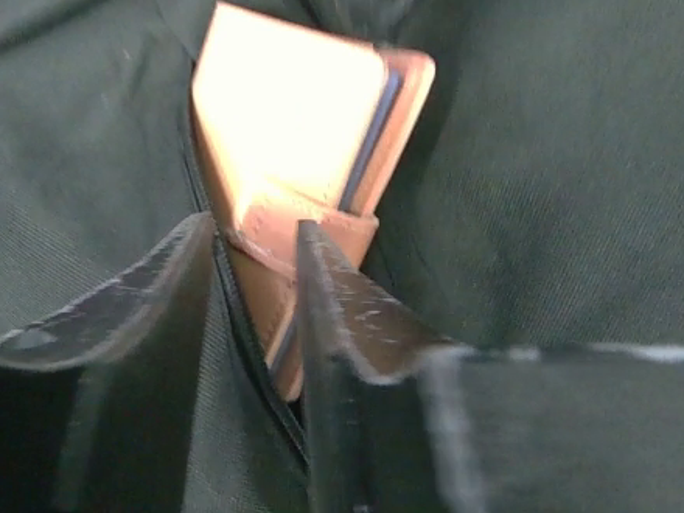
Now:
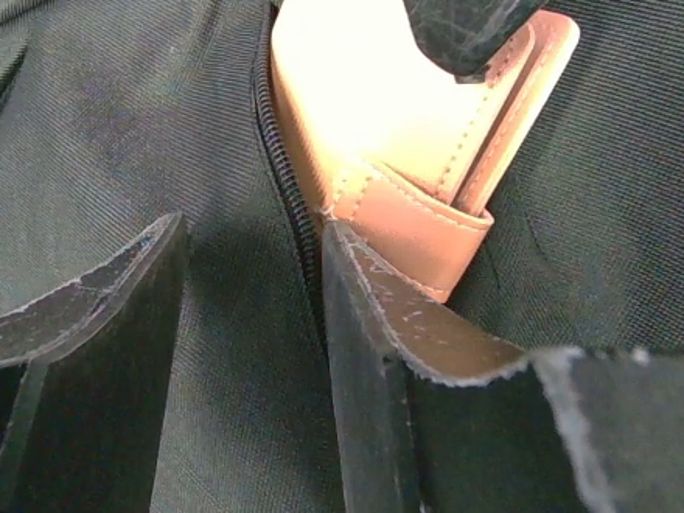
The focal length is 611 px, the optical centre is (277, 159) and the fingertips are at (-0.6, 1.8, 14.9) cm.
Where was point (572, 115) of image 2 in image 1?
[439, 148]
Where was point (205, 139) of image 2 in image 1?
[136, 175]
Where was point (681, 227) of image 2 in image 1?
[525, 237]
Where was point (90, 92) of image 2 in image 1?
[27, 138]
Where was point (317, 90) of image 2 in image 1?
[232, 129]
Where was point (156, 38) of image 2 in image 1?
[89, 89]
